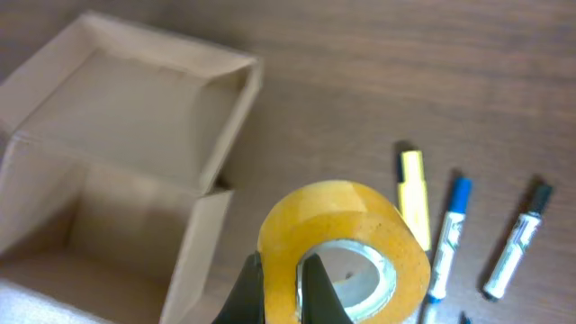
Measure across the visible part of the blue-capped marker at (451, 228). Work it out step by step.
Actual size ≈ 13.8 cm
Edge pixels: (434, 302), (464, 178)
Size in pixels = sqrt((464 - 434)^2 + (302 - 178)^2) = 128 px
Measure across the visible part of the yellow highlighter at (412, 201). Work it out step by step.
Actual size ≈ 3.0 cm
Edge pixels: (400, 202), (427, 200)
Size in pixels = sqrt((427 - 400)^2 + (202 - 200)^2) = 27 px
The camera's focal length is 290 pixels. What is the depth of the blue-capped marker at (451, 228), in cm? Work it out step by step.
Distance from the camera = focal length * actual size / size in pixels = 290 * 13.8 / 128 = 31.3 cm
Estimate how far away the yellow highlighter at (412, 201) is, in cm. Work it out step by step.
Distance from the camera = focal length * actual size / size in pixels = 290 * 3.0 / 27 = 32.2 cm
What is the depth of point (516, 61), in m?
0.322
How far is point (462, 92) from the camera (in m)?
0.327
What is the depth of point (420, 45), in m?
0.332
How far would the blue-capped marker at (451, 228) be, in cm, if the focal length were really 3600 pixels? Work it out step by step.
Distance from the camera = focal length * actual size / size in pixels = 3600 * 13.8 / 128 = 388.1 cm
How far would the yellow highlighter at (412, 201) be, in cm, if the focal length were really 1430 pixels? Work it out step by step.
Distance from the camera = focal length * actual size / size in pixels = 1430 * 3.0 / 27 = 158.9 cm
